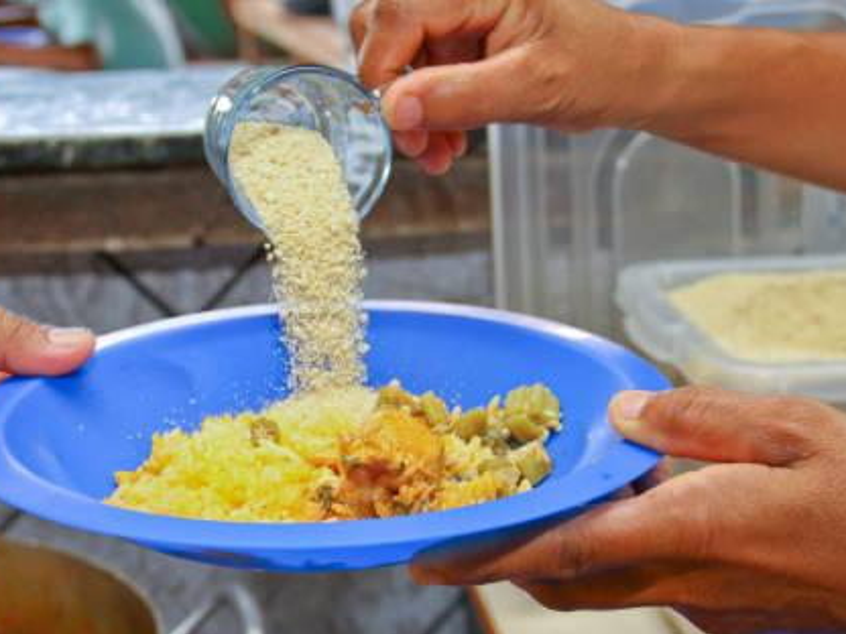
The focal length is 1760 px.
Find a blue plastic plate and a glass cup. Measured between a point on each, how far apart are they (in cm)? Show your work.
Blue plastic plate: pixel (249, 370), depth ≈ 60.2 cm
Glass cup: pixel (306, 110), depth ≈ 59.7 cm
Offset in the image plane ≈ 9.0 cm
Depth offset = 60.2 - 59.7 = 0.5 cm
Distance = sqrt(offset in the image plane^2 + depth offset^2) = sqrt(9.0^2 + 0.5^2) = 9.0 cm
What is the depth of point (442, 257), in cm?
80.6
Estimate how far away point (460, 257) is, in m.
0.81
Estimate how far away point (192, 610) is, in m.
0.87
